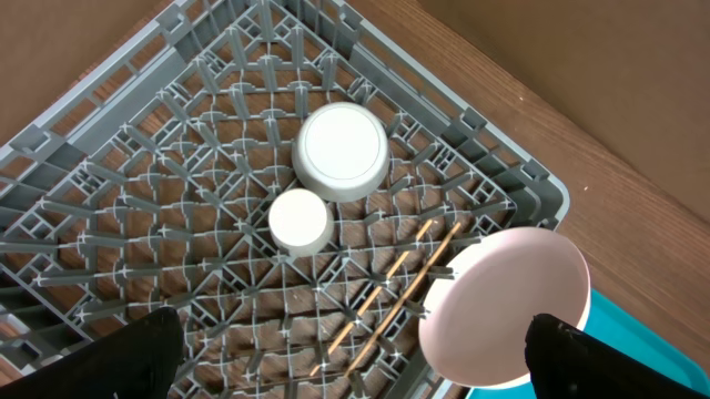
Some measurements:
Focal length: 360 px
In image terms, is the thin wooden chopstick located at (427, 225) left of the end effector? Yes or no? No.
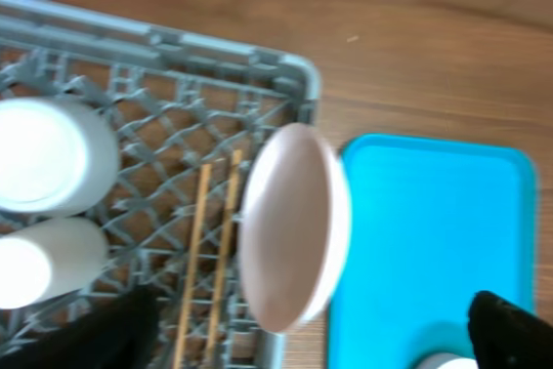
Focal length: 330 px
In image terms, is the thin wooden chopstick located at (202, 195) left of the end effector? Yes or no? Yes.
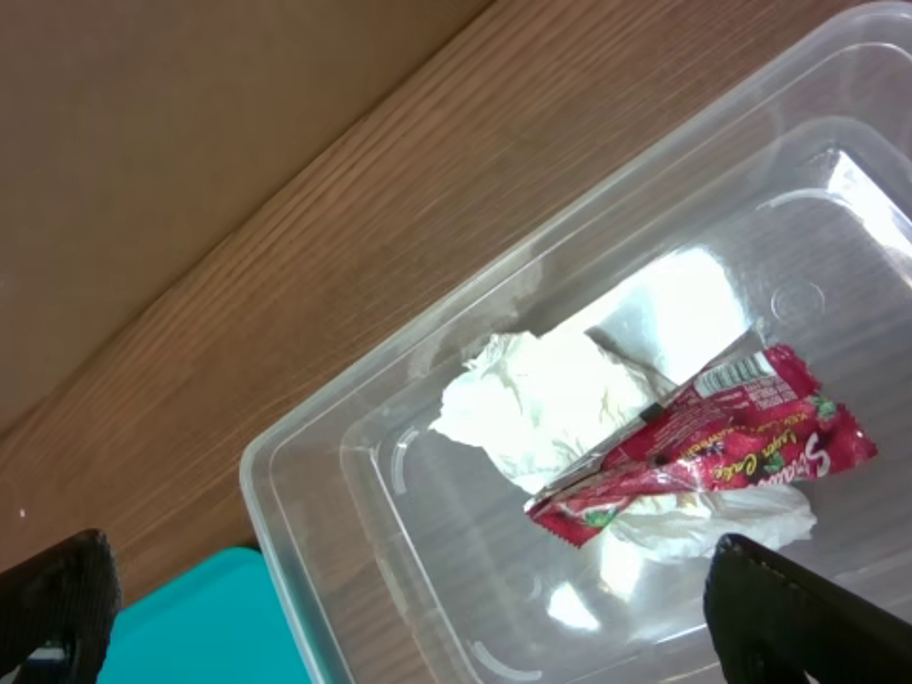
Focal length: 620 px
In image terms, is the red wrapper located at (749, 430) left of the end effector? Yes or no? No.
